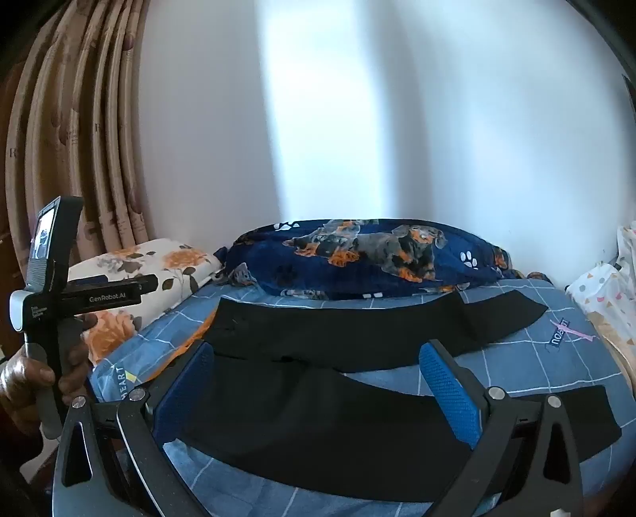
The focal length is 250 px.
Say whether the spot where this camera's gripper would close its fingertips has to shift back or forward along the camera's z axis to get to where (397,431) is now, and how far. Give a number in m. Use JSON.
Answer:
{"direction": "forward", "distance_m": 0.123}

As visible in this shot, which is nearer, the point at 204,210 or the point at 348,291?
the point at 348,291

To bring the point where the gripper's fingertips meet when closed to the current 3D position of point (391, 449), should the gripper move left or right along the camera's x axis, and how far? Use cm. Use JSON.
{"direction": "right", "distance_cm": 8.9}

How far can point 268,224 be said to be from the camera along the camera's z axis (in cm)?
83.9

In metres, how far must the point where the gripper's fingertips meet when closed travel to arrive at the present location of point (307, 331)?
0.371

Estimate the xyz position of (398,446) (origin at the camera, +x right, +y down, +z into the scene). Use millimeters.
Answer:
(100, 217, 230)

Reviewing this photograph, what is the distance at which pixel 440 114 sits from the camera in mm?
542

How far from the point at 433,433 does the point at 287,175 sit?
0.770m

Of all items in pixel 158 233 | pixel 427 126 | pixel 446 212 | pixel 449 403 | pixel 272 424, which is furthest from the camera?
pixel 158 233

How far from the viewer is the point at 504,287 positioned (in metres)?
0.530

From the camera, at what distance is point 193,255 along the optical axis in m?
0.851

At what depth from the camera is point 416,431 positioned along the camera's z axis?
9.60 inches

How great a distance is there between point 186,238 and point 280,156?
569 mm

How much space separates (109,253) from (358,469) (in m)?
0.992

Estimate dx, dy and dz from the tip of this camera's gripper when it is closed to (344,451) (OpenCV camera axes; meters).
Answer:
(0.032, 0.186, 0.110)

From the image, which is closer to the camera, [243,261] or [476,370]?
[476,370]

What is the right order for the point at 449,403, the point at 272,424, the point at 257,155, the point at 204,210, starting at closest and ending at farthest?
the point at 449,403, the point at 272,424, the point at 257,155, the point at 204,210

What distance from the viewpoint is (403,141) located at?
2.004ft

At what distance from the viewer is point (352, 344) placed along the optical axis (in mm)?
443

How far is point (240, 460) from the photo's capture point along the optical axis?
0.759 feet

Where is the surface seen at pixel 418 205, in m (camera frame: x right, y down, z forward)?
(0.303, -0.194, 0.671)

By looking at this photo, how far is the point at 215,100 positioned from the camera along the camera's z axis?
69.5 cm

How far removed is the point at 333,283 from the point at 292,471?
45.0 centimetres

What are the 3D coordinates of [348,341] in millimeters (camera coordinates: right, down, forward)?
(59, 137, 451)

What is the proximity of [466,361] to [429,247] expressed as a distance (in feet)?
1.018

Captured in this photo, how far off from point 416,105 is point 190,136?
83.1 cm

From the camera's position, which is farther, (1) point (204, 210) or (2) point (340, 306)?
(1) point (204, 210)
